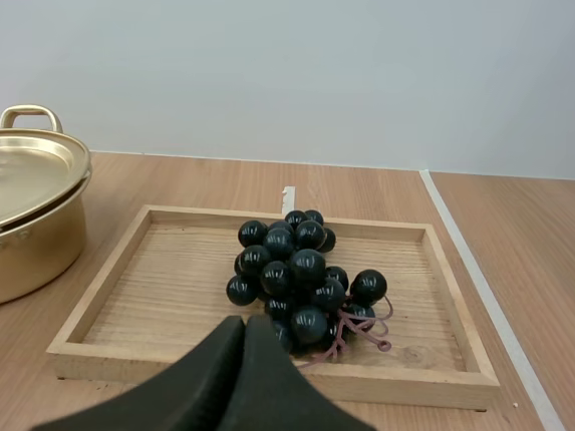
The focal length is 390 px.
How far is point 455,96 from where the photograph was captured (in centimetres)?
43.5

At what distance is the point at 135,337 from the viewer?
25.2cm

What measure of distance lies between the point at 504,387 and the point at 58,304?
0.313 metres

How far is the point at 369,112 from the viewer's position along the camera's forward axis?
45.1 centimetres

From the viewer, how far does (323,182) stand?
0.452 meters

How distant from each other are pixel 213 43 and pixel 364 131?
19.5cm

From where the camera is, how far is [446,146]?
46.8 centimetres

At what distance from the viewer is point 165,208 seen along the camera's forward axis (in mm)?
350

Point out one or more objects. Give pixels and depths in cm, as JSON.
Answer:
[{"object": "grapes", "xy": [299, 274], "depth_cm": 22.5}, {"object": "pot", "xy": [18, 213], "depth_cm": 24.5}]

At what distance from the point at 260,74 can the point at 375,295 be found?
294mm

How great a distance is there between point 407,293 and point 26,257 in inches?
10.85

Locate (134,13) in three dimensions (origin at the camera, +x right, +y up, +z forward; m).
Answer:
(-0.156, 0.208, 0.404)

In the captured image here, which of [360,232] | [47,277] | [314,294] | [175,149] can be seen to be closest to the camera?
[314,294]

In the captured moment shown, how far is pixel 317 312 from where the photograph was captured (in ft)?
0.726

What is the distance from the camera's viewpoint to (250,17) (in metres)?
0.401

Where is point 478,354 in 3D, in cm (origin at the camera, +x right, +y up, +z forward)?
(11.7, -8.5, 23.3)

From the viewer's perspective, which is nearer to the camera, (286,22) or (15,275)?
(15,275)

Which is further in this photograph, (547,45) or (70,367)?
(547,45)
